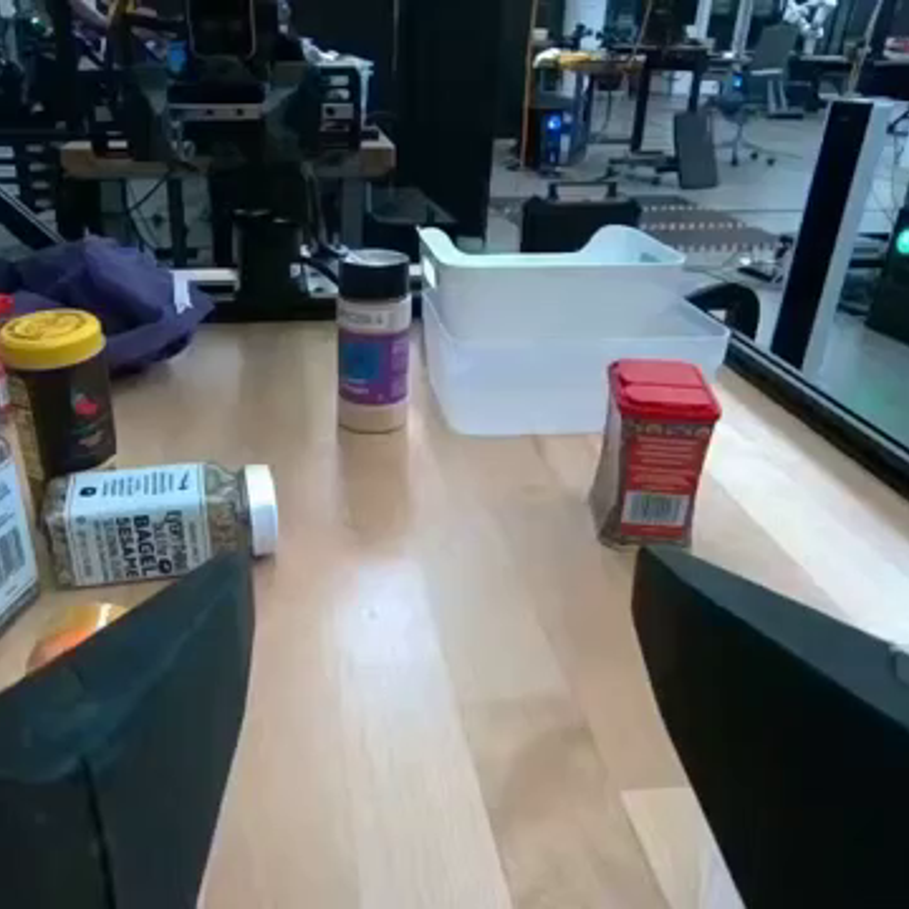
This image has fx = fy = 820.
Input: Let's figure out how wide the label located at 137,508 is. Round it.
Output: 0.06 metres.
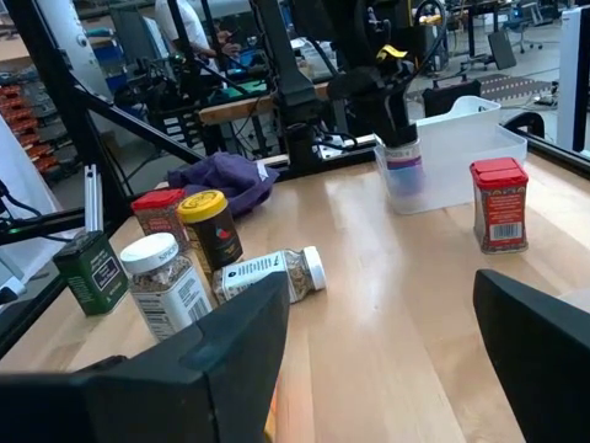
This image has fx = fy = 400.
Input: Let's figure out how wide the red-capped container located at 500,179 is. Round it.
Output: 0.05 metres.
